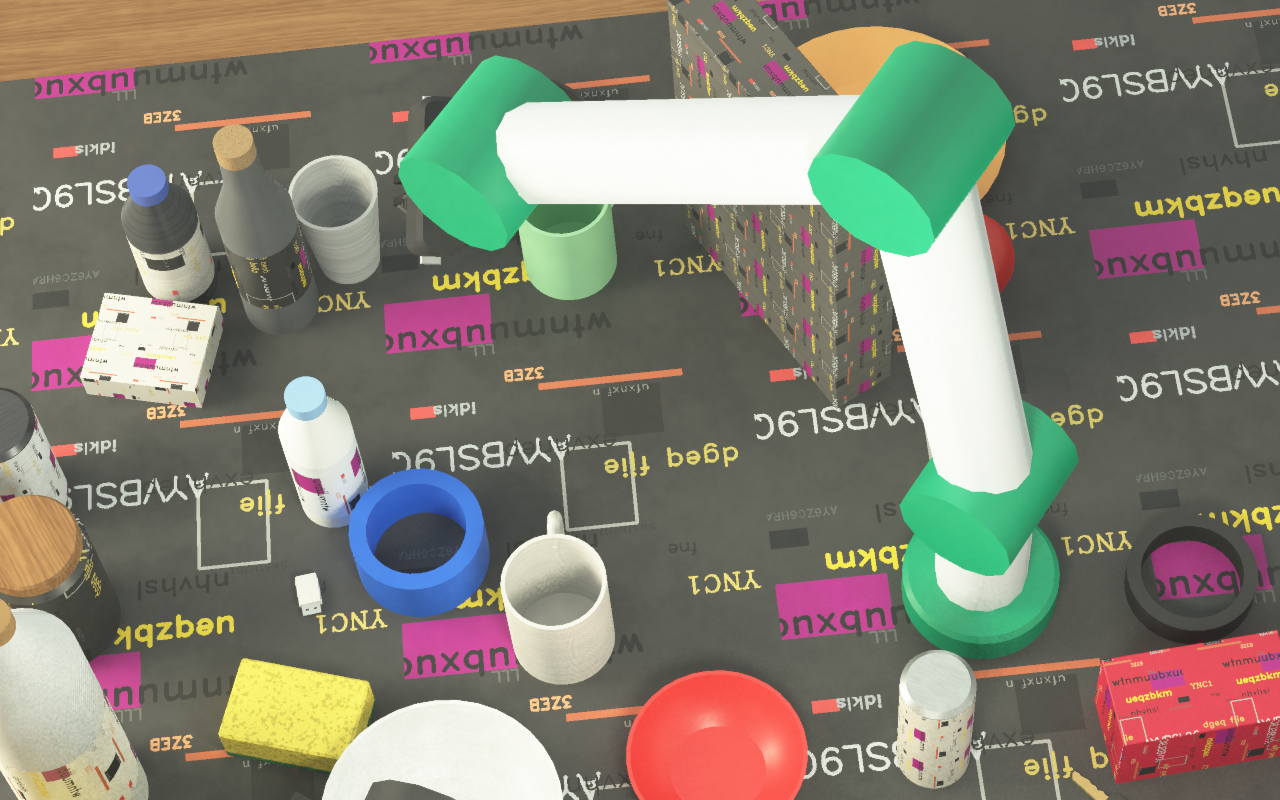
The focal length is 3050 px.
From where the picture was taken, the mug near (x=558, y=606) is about 7.6 ft away.
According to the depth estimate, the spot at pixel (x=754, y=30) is 7.2 ft from the camera.
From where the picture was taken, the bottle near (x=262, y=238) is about 7.6 ft away.
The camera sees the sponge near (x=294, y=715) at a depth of 7.3 ft.
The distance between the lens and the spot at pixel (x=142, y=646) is 7.6 ft.
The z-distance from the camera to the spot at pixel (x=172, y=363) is 7.9 ft.
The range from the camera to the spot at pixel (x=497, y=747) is 7.3 ft.
